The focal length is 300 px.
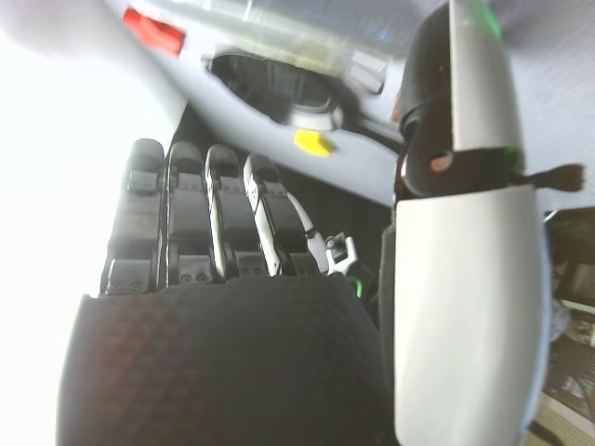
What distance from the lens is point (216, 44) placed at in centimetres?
32.5

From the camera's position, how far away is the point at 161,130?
2.086 feet

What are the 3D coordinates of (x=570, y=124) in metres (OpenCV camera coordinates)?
(0.217, -0.092, 0.223)

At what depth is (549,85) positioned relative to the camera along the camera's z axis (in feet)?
0.646

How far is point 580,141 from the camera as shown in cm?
23.7

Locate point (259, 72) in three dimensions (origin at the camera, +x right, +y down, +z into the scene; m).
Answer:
(-0.047, -0.202, 0.353)

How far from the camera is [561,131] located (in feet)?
0.775

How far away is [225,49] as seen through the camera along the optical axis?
326 millimetres

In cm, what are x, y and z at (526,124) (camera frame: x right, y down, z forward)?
(20.0, -10.1, 24.9)

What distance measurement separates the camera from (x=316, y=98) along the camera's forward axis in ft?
1.136

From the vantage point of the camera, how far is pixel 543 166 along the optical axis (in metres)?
0.301

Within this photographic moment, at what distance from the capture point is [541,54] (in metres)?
0.175

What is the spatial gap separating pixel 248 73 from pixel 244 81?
0.016 metres
